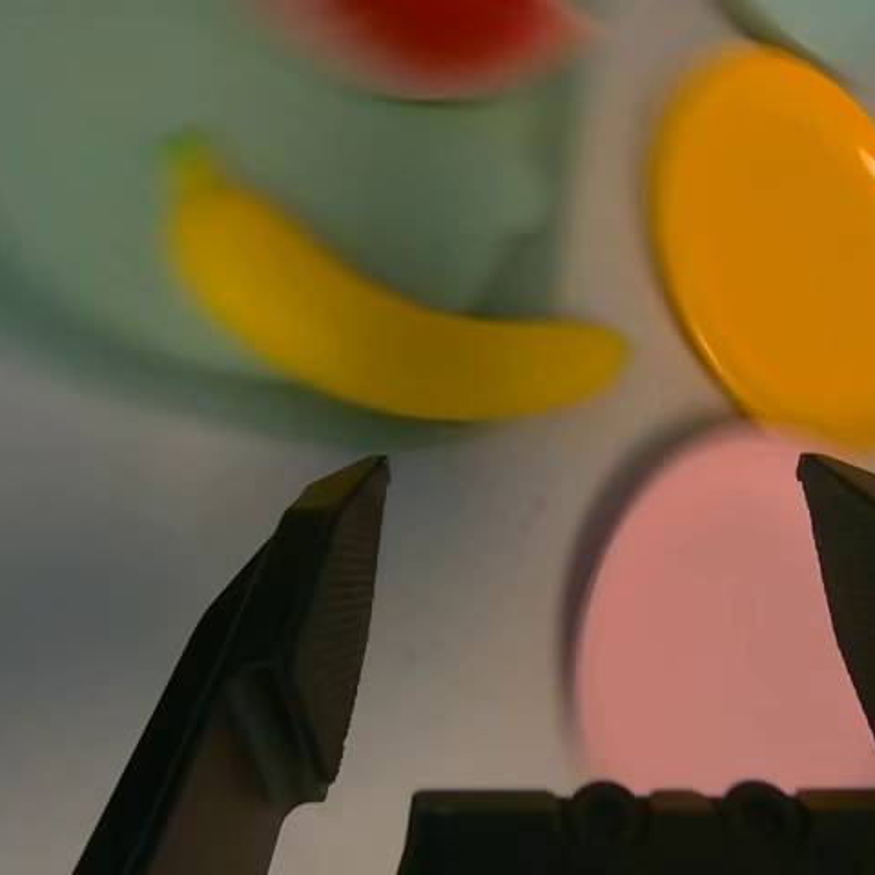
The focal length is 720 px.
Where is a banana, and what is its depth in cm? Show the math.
Position in the image: (350, 338)
Endpoints: (167, 219), (561, 406)
Size in the image = √((561 − 167)² + (406 − 219)²) = 436 px
Physical size ≈ 13.7 cm
Depth = focal length × physical size ÷ size in the image = 720 × 13.7 ÷ 436 = 22.6 cm
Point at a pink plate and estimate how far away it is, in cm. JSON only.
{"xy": [715, 688], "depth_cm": 27.0}
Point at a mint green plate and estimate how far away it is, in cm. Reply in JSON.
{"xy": [434, 195], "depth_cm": 25.1}
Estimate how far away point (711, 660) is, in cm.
27.1
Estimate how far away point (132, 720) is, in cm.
18.7
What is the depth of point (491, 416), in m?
0.243
